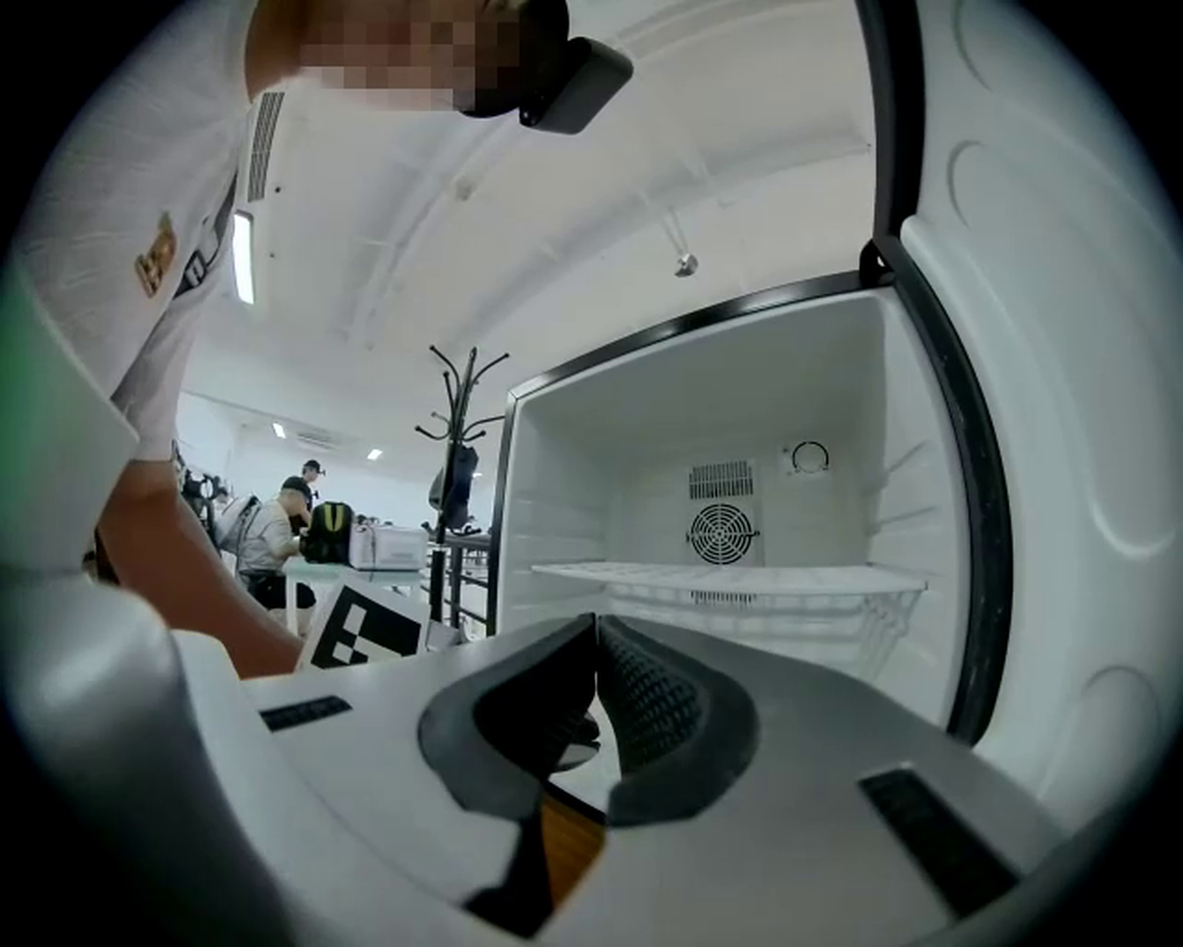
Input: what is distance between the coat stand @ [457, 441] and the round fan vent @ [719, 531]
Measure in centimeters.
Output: approx. 93.4 cm
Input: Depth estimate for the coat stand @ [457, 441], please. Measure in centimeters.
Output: approx. 96.6 cm
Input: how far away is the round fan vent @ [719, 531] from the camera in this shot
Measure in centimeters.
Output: approx. 35.4 cm
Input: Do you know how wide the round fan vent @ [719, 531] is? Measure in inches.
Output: approx. 3.2 in
